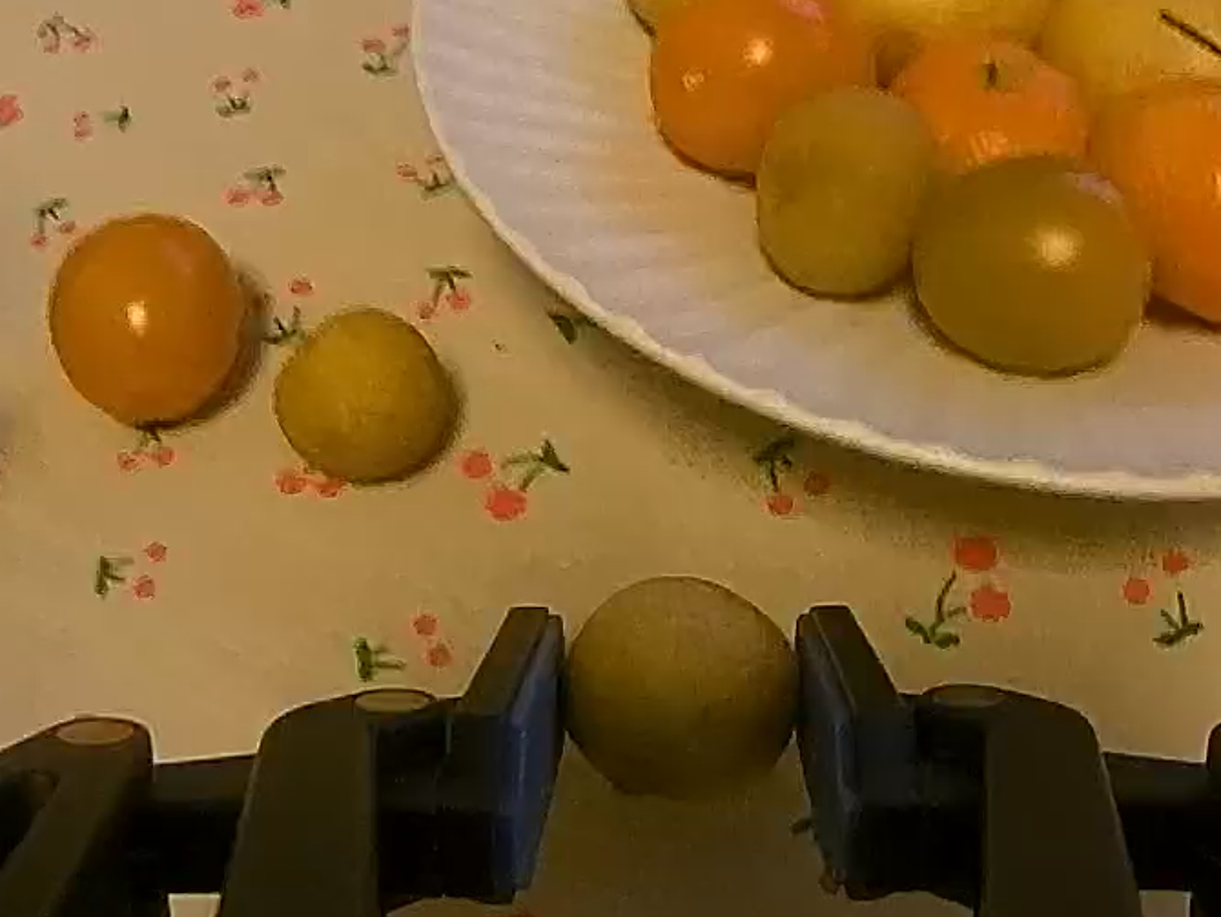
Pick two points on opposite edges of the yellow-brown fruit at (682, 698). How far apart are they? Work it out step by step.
True span: about 2.3 cm
Opposite edges: (682, 576), (682, 799)
Span in the image = 799 - 576 = 223 px
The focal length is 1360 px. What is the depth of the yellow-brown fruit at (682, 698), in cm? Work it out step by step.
Depth = focal length * true span / span in the image = 1360 * 2.3 / 223 = 14.0 cm
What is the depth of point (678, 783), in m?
0.129
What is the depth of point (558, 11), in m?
0.229
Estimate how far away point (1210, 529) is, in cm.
19.2
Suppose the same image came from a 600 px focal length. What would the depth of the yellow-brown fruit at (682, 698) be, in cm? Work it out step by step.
Depth = focal length * true span / span in the image = 600 * 2.3 / 223 = 6.2 cm
